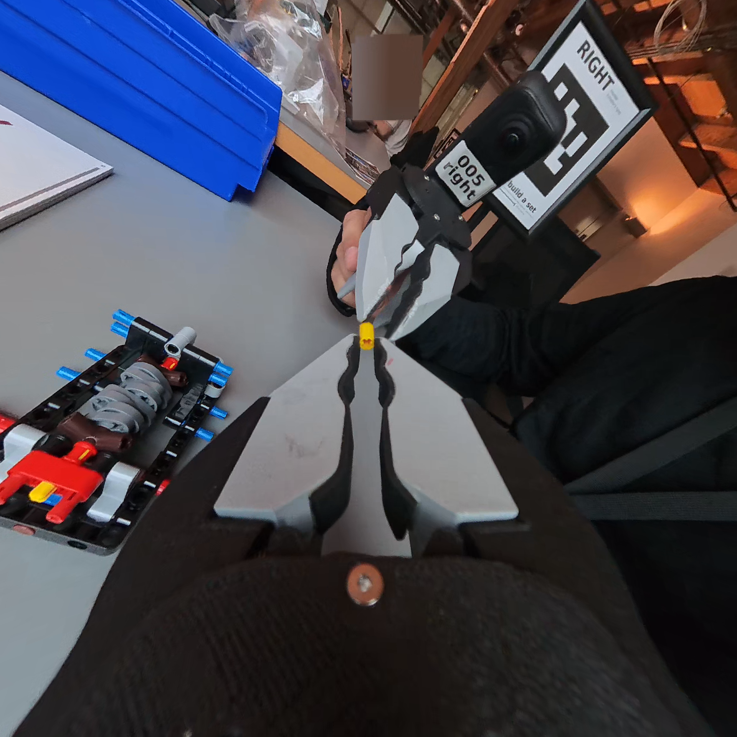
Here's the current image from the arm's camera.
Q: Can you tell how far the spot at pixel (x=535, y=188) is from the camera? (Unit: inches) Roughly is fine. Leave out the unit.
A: 26
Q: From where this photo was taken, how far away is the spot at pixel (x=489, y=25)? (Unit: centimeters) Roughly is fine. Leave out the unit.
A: 273
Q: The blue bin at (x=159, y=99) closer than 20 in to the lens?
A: yes
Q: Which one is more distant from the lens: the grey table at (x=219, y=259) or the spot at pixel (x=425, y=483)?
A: grey table at (x=219, y=259)
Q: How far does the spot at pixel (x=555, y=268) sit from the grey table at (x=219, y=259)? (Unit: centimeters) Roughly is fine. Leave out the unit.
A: 137
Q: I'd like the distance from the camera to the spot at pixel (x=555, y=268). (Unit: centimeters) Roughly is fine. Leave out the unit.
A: 126
